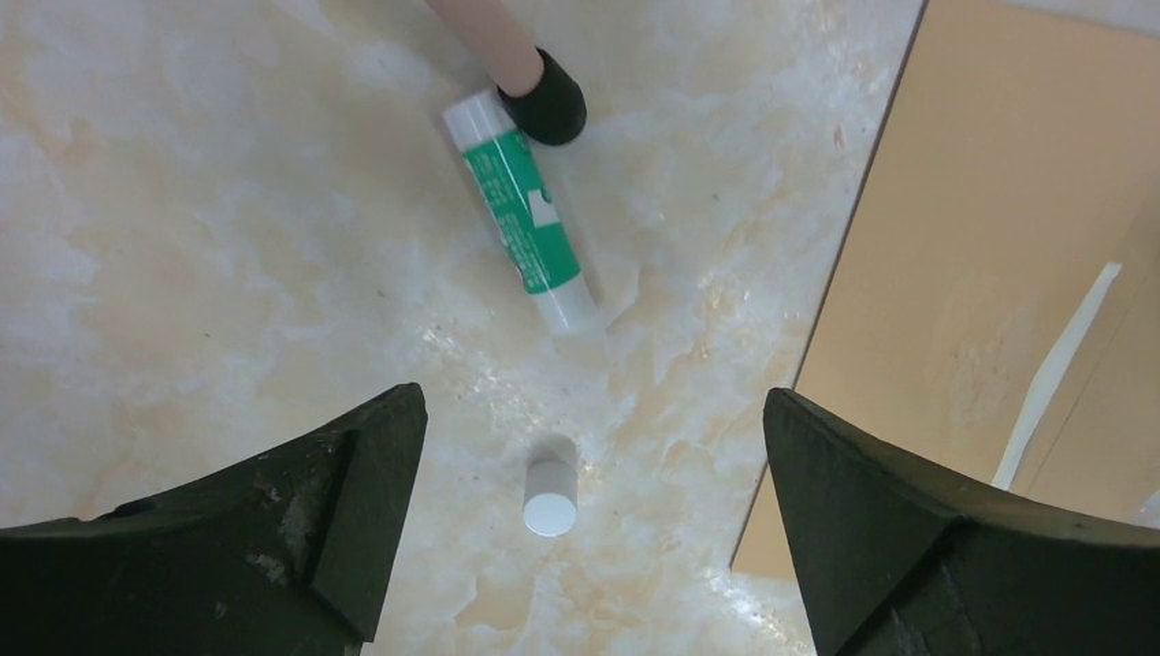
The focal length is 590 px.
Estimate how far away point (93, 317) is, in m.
0.203
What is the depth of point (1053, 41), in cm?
17.6
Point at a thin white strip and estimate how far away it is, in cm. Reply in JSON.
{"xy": [1045, 383], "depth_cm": 21.8}
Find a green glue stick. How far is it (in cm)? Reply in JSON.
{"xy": [489, 140], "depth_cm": 16.7}
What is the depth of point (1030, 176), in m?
0.190
